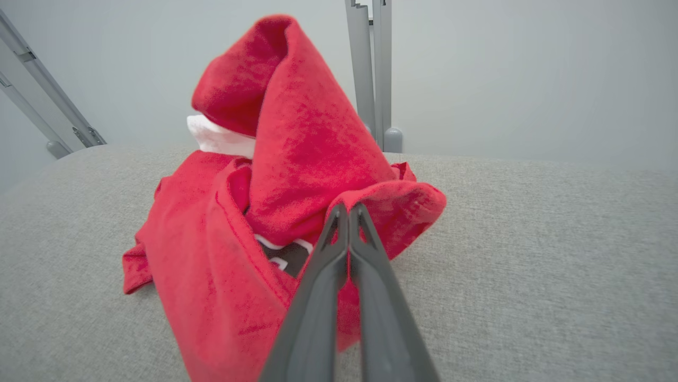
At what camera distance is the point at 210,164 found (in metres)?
0.161

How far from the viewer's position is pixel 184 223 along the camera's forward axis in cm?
13.7

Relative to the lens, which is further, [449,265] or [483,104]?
[483,104]

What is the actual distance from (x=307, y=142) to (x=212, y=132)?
0.078 m

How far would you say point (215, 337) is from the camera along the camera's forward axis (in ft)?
0.358

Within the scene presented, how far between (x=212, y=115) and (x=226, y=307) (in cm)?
8.7

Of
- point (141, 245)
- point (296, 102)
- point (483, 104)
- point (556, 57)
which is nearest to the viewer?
point (296, 102)

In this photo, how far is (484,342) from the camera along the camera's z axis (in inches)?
5.55

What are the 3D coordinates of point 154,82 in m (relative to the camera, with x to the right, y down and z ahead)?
(-0.495, -0.290, 0.689)

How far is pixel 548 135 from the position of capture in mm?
481

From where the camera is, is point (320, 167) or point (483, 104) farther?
point (483, 104)

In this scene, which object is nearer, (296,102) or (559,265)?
(296,102)

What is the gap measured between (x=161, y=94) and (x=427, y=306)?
2.777 ft

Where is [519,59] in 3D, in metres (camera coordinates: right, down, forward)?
(0.294, -0.214, 0.417)

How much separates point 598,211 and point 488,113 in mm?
343

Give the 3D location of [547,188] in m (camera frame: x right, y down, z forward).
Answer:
(0.183, -0.001, 0.225)

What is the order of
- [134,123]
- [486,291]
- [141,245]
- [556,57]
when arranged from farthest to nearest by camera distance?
[134,123]
[556,57]
[141,245]
[486,291]

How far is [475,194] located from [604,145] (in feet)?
1.457

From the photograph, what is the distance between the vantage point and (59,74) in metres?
0.771

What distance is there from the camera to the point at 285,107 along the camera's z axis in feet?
0.353

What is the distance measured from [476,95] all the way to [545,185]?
30.7 centimetres

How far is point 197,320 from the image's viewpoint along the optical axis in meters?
0.115

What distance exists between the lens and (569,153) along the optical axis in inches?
19.33
